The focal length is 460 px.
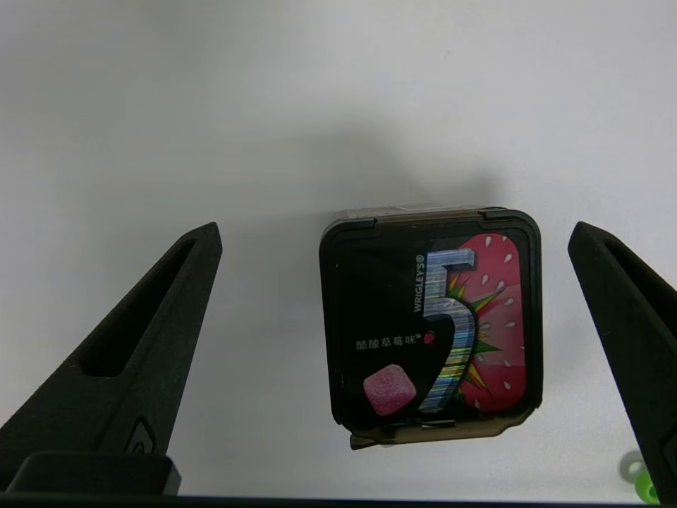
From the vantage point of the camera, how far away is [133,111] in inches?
6.32

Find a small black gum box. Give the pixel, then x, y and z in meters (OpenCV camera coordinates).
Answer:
(429,329), at (0.017, 0.014, 0.086)

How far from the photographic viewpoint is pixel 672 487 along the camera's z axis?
0.074 meters

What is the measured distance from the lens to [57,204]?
165mm

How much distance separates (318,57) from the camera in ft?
0.519

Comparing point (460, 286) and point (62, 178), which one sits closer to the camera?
point (460, 286)

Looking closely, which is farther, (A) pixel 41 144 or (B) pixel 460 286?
(A) pixel 41 144

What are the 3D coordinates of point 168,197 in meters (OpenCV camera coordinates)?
(-0.060, -0.020, 0.164)

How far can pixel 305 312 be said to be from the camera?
169mm

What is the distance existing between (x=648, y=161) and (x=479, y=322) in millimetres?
124

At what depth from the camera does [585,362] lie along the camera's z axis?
17.1 cm

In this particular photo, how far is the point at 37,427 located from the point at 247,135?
0.385 ft

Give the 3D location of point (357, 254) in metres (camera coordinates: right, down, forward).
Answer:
(0.004, 0.000, 0.083)

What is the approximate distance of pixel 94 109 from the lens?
6.33 inches

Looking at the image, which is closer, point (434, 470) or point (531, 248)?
point (531, 248)

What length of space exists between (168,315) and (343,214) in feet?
0.289

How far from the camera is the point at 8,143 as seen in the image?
0.533 ft

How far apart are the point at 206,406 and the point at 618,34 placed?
0.201m
